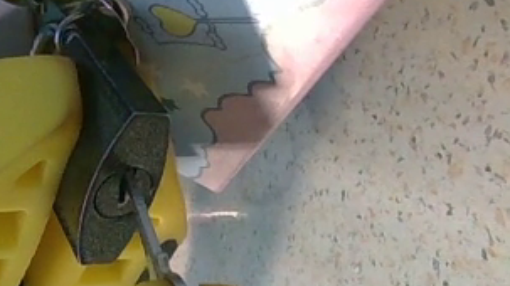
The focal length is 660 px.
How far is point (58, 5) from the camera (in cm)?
13.1
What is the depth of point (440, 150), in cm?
19.6
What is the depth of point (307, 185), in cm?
27.5
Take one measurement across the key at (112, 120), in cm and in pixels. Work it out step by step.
Actual size ≈ 4.7 cm
Endpoints: (110, 262), (115, 21)
Size in pixels = sqrt((115 - 110)^2 + (262 - 21)^2) = 241 px
